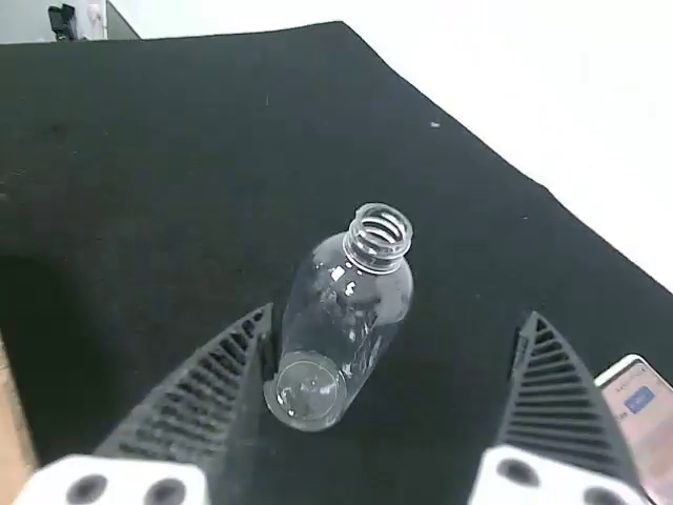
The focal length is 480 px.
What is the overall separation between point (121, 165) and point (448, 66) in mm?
355

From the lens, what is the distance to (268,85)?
0.41m

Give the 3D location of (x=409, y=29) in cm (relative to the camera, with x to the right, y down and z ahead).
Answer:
(8.7, -24.1, 53.1)

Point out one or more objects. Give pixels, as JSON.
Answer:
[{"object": "uncapped bottle", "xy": [339, 307]}]

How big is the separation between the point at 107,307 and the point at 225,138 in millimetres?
161

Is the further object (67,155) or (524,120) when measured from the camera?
(524,120)

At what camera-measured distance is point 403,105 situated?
43.8cm

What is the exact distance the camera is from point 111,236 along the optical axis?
0.28 metres

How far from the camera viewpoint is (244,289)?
27.3 centimetres

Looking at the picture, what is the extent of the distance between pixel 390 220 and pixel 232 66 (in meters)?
0.31

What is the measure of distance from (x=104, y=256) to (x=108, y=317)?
41mm

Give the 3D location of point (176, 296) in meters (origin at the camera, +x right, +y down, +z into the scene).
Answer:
(-0.085, 0.027, 0.262)

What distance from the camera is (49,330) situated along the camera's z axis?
0.769ft

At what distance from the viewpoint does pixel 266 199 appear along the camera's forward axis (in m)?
0.33

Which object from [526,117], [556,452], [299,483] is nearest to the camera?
[556,452]

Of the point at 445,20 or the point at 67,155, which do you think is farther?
the point at 445,20

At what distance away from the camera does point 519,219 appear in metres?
0.37

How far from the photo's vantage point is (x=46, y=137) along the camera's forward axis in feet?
1.05
